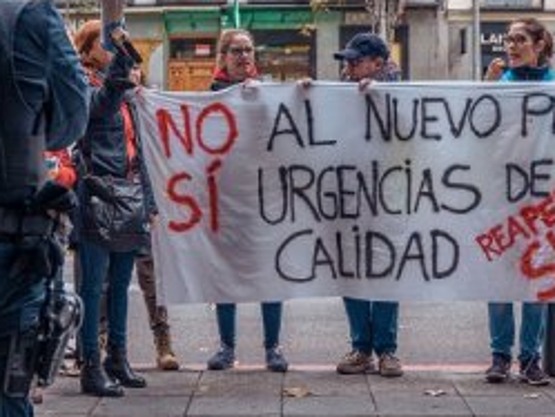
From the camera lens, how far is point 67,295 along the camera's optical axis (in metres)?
4.64

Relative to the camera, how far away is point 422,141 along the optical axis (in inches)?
342

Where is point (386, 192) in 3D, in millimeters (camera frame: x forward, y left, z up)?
(8691, -683, 97)

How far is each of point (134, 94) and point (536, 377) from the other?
2.99 meters

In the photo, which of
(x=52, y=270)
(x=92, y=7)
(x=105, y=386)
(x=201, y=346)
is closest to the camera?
(x=52, y=270)

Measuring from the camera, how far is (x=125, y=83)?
25.4ft

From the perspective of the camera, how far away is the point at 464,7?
131 feet

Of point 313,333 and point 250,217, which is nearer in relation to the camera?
point 250,217

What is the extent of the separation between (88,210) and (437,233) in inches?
85.7

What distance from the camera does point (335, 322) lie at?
36.2ft

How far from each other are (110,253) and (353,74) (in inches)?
77.3

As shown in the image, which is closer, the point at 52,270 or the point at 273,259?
the point at 52,270

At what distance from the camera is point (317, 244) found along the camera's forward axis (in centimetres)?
861

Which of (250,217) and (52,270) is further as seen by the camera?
(250,217)

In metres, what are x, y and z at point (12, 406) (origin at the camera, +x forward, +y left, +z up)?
(4.40, 0.83, -0.62)

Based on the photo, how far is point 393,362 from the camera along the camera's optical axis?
8.62m

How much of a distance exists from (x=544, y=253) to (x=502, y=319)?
19.2 inches

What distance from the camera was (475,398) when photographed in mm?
7957

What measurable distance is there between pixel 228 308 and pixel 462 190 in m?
1.66

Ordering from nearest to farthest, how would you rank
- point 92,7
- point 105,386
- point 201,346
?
1. point 105,386
2. point 201,346
3. point 92,7

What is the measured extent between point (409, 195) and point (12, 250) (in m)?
4.61

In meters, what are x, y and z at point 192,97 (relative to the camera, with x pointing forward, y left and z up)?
(8.70, 0.52, 0.69)

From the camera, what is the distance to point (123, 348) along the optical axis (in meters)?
8.36
